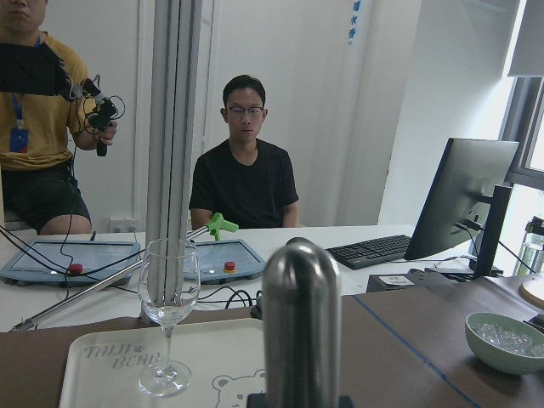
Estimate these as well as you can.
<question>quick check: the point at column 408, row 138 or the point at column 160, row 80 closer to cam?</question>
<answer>The point at column 160, row 80</answer>
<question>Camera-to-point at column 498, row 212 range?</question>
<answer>1.06 meters</answer>
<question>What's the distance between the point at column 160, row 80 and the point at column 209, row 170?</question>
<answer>1.06 meters</answer>
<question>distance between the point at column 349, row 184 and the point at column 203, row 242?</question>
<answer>1.62 meters</answer>
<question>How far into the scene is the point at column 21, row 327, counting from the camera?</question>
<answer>0.75 meters</answer>
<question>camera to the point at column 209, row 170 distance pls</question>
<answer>1.62 meters</answer>
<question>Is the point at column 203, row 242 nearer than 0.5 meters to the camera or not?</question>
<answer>No</answer>
